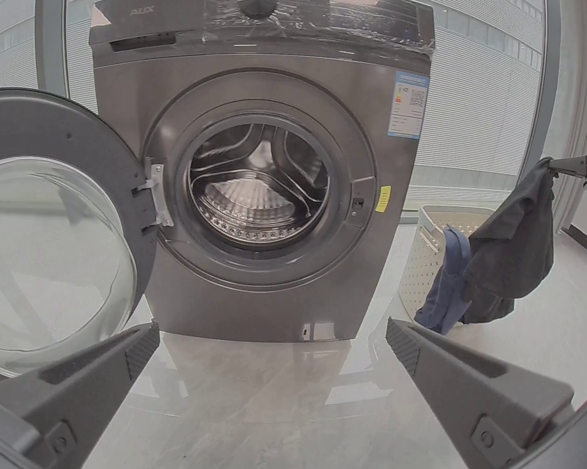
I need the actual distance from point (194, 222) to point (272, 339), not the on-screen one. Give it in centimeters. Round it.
40 cm
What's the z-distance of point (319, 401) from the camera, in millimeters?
558 mm
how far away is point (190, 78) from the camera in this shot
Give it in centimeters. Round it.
30 cm
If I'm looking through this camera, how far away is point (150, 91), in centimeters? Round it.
31 cm
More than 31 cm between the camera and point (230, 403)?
yep
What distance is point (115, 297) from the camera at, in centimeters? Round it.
31 cm
